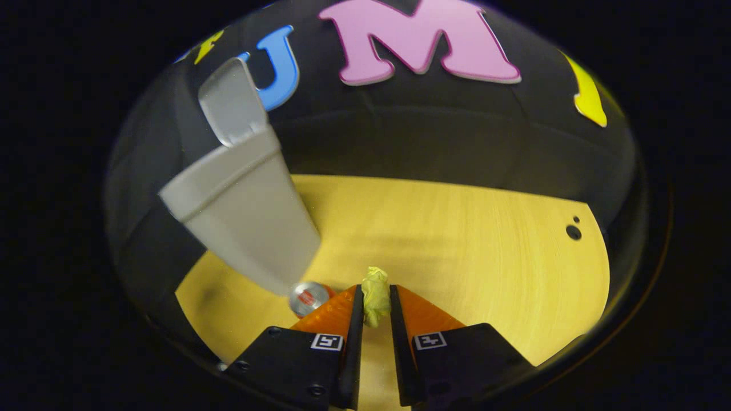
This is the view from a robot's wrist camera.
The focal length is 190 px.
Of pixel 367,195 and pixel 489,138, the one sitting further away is pixel 367,195.
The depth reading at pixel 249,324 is 25.5 cm.
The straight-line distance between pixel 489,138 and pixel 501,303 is 41.0 cm.
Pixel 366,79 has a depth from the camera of 32.3 cm.
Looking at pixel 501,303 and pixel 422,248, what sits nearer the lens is pixel 501,303.
